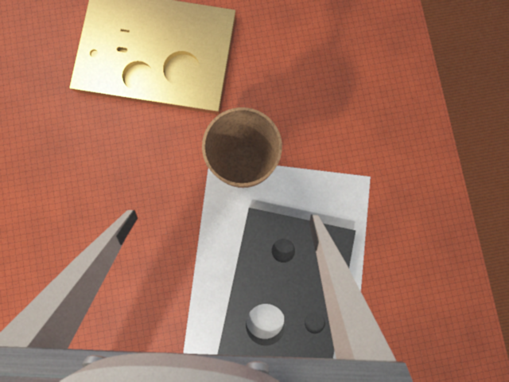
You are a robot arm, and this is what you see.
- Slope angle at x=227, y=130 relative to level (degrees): 84
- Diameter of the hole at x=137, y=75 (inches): 1.8
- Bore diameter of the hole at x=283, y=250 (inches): 1.3
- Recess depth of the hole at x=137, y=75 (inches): 0.4
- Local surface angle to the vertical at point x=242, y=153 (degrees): 90
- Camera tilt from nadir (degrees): 4
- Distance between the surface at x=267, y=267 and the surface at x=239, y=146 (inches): 6.9
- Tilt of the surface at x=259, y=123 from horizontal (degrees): 87
